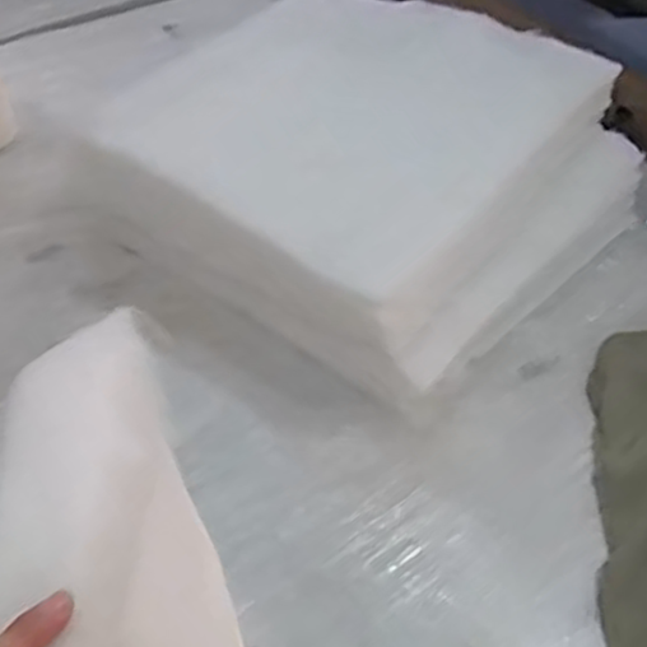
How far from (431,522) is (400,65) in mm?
571

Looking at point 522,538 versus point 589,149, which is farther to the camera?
point 589,149

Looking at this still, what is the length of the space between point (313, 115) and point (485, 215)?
0.241m

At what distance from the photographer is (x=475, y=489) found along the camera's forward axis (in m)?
0.945

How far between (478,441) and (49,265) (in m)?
0.592

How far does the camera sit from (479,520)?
92.3 cm

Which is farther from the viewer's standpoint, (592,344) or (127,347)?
(592,344)

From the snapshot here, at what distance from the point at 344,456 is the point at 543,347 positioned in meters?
0.289

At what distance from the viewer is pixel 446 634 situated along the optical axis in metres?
0.839

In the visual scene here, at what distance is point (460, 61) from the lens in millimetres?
1181

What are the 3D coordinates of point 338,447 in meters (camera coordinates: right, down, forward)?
(0.015, 0.132, 0.975)

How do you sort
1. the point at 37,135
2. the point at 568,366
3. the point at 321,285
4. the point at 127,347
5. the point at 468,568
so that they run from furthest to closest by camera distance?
1. the point at 37,135
2. the point at 568,366
3. the point at 321,285
4. the point at 468,568
5. the point at 127,347

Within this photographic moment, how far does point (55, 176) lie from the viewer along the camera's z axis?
1314mm

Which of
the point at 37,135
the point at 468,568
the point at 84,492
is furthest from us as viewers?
the point at 37,135

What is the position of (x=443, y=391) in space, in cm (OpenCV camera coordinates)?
(13.3, 7.6, 102.4)

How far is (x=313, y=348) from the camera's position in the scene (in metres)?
1.009

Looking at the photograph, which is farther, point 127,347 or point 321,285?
point 321,285

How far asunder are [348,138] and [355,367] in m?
0.278

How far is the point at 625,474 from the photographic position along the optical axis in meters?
0.949

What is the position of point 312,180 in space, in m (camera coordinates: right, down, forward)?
(-0.012, -0.164, 1.044)

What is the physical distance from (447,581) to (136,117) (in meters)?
0.668

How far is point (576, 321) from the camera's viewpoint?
1.115m

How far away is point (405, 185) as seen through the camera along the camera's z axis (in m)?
1.039
